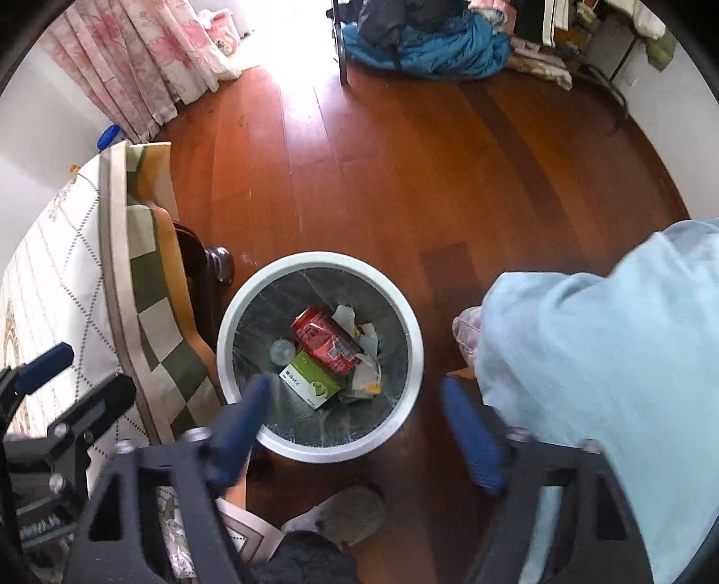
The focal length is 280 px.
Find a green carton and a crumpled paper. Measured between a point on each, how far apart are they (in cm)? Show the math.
Green carton: at (310, 382), depth ~ 41.7 cm
Crumpled paper: at (366, 360), depth ~ 40.4 cm
Offset across the image ~ 9.6 cm
Depth offset = 41.7 - 40.4 = 1.3 cm
Distance = sqrt(offset across the image**2 + depth offset**2) = sqrt(9.6**2 + 1.3**2) = 9.7 cm
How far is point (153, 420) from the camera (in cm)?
25.1
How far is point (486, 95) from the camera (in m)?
0.667
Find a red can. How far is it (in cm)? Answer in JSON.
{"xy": [326, 339], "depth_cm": 39.2}
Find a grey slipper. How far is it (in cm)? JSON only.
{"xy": [346, 512], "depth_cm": 43.5}
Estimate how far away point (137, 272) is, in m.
0.280
